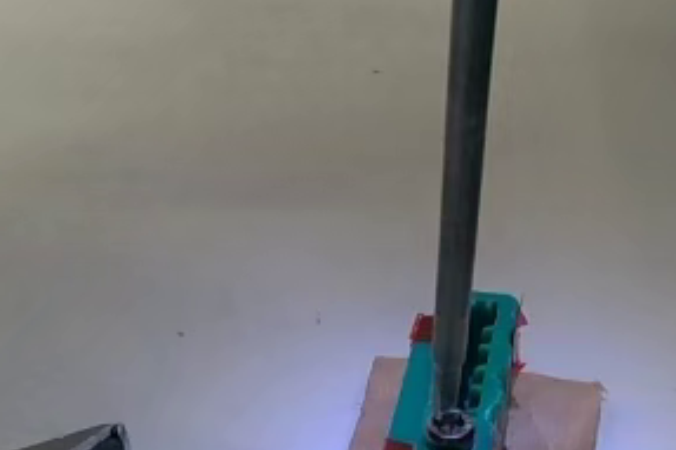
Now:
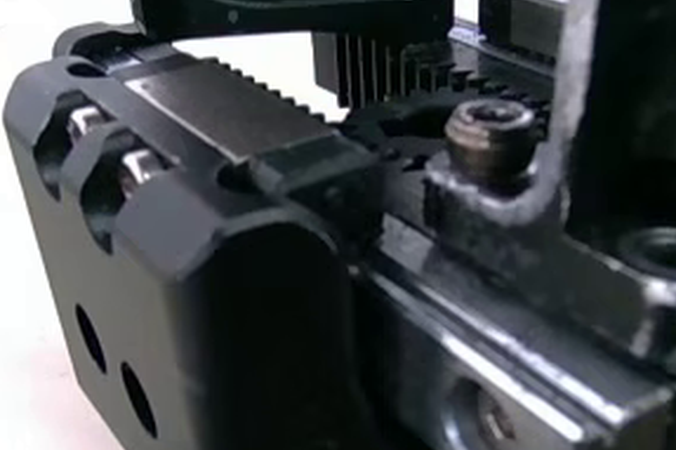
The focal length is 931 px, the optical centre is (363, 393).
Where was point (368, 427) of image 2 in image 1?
out of view
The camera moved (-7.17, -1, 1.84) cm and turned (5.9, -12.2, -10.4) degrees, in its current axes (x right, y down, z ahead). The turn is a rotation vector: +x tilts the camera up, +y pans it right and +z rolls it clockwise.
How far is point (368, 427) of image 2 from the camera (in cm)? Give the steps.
In image 1: out of view, so can't triangulate
Estimated depth ≈ 6.3 cm
